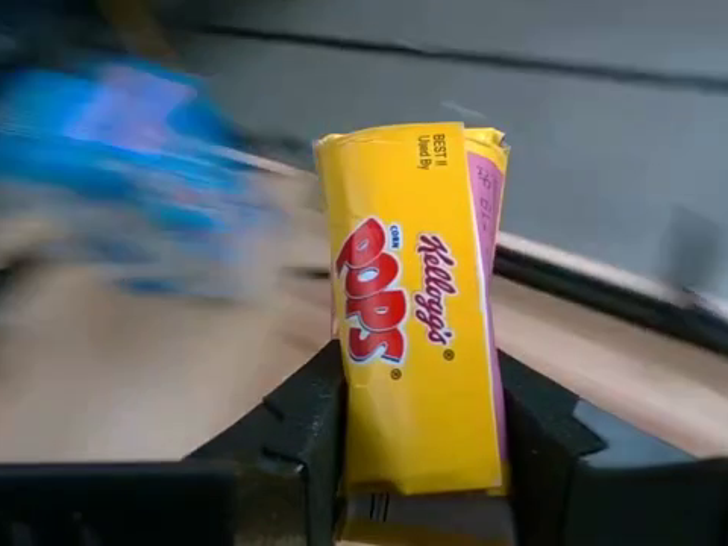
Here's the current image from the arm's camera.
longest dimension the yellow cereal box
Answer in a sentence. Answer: I'd say 6.2cm.
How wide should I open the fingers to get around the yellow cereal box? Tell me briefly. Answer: Approximately 2.5cm.
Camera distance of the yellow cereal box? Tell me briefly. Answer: Roughly 8.4cm from the viewpoint.
